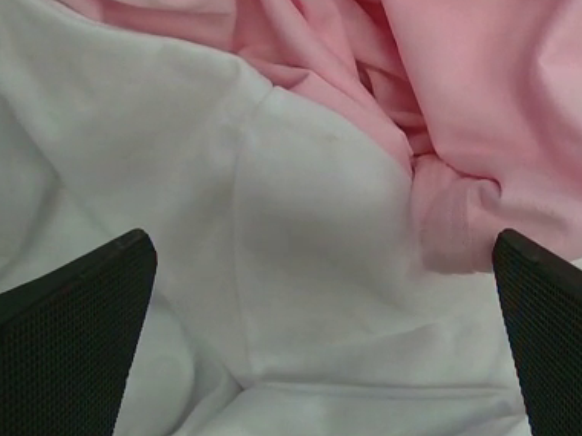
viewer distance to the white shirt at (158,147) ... 18.7 centimeters
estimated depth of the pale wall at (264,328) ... not in frame
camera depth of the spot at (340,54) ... 17.4 centimeters
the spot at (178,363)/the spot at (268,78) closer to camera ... the spot at (268,78)
